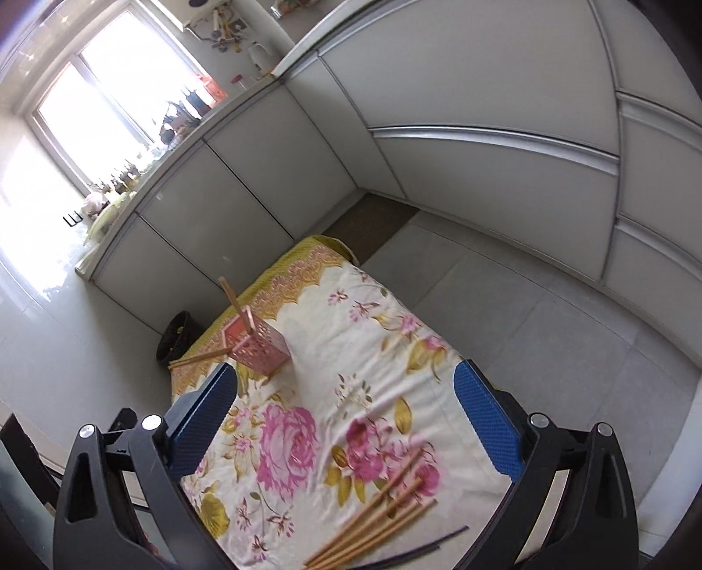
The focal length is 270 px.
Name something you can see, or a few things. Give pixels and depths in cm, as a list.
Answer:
- floral cloth (351, 351): 42.2 cm

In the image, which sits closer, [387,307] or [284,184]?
[387,307]

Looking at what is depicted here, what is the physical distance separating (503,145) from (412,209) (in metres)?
0.668

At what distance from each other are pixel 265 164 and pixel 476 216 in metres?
0.851

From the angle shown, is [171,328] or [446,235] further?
[171,328]

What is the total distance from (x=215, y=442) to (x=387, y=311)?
43.8 cm

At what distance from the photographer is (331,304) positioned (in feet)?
1.680

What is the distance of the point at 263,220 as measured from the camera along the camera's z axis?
3.736ft

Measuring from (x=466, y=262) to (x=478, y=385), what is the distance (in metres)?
0.780

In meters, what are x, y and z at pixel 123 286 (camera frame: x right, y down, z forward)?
(-1.010, -0.014, 0.915)

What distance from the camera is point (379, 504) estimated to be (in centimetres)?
25.0

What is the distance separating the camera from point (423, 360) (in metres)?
0.344

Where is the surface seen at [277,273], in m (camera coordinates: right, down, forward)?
(-0.175, -0.043, 0.677)

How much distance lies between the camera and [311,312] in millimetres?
530

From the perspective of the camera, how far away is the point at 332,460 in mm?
320

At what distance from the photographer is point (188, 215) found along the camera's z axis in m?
0.958

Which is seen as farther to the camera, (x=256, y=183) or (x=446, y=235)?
(x=256, y=183)

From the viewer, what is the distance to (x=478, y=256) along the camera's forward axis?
771 millimetres
